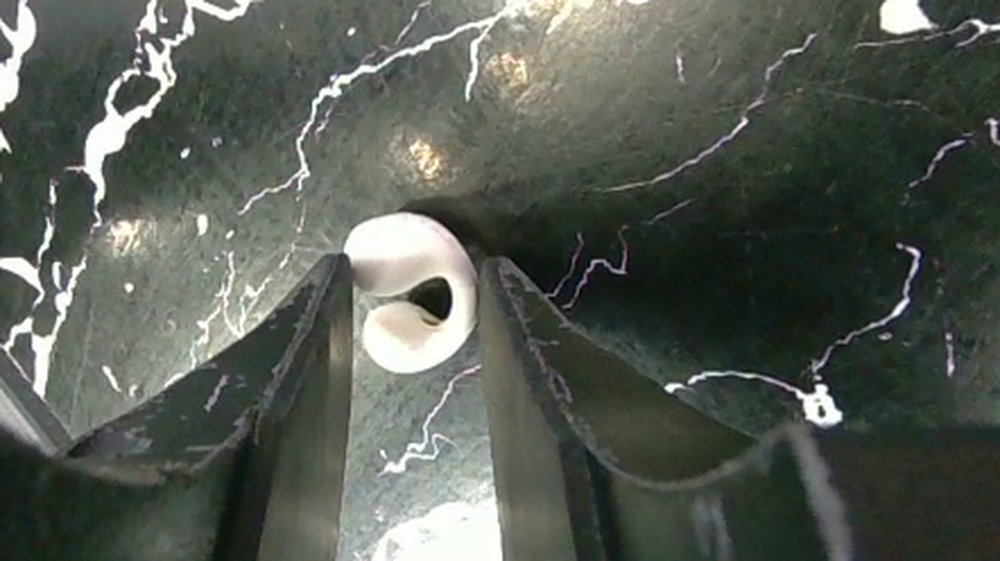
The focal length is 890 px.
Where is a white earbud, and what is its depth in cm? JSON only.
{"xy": [399, 252], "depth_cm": 15.1}
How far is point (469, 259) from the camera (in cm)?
15.4
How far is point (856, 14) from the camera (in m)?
0.117
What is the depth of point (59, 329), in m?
0.217
